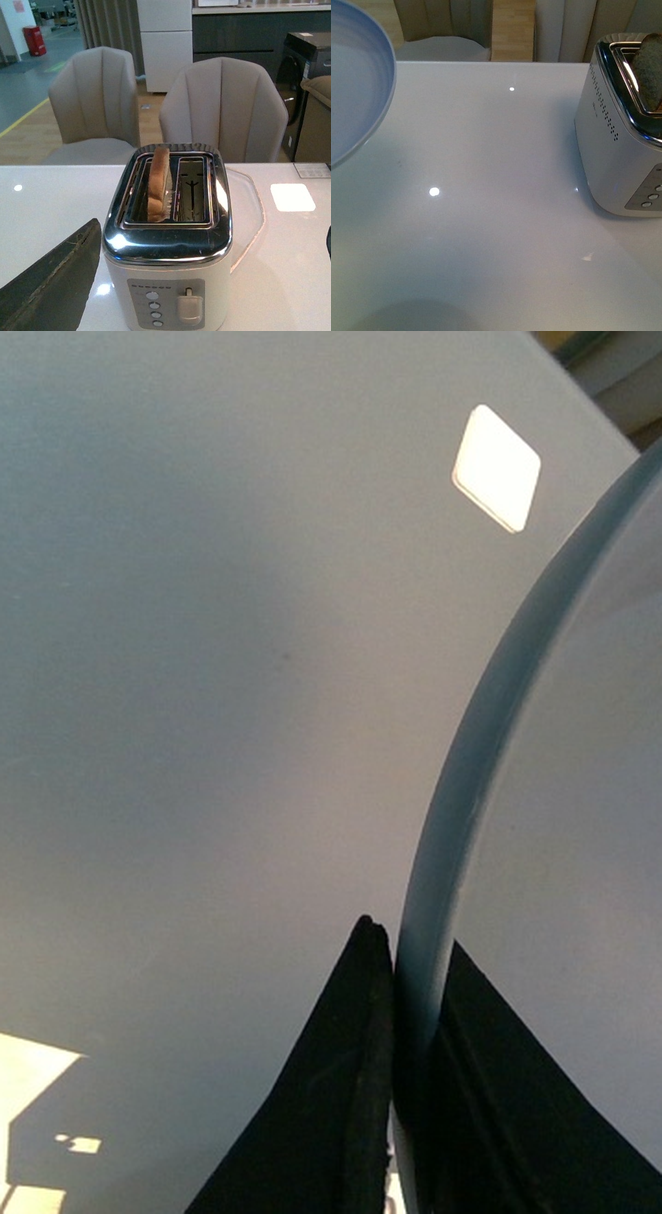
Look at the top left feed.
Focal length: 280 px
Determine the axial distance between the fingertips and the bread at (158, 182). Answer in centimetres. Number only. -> 20.7
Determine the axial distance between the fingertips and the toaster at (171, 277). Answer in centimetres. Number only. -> 11.4
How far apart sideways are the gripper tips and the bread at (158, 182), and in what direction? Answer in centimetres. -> 4.9 left
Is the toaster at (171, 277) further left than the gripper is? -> Yes
